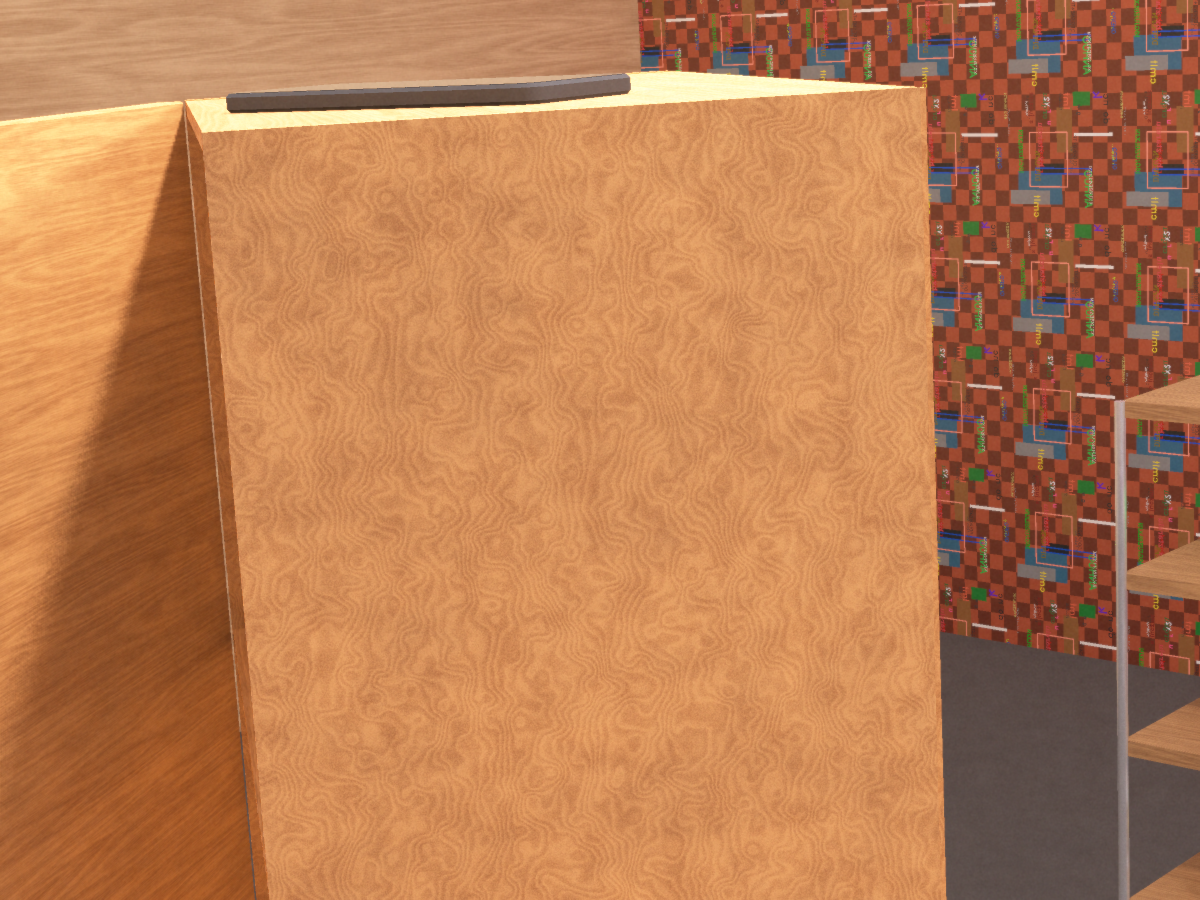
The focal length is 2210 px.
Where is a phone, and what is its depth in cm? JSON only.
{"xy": [431, 93], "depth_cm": 85.6}
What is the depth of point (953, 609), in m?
4.494
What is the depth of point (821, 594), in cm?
81.5
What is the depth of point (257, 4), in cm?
400.3
